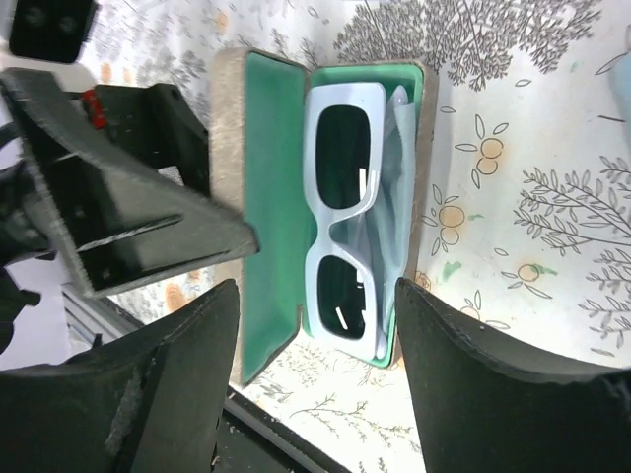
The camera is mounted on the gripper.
distance camera to the spot at (58, 50):
20.2 centimetres
the spot at (78, 67) z distance from camera:
21.2 centimetres
further back: the spot at (99, 66) or the spot at (491, 196):
the spot at (99, 66)
point-to-point distance the spot at (78, 67)–the spot at (262, 235):
14.6 centimetres
the spot at (311, 152) depth value:
18.7 centimetres
camera depth of the spot at (262, 235):
18.0 centimetres
